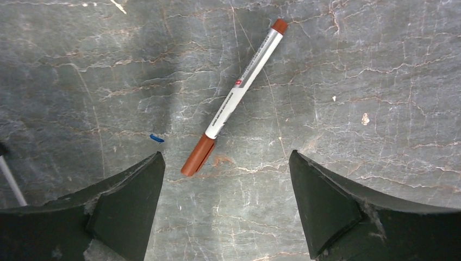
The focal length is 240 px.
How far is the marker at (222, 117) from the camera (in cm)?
18.6
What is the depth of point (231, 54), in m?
0.173
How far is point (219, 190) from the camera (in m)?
0.220
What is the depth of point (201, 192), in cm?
22.1
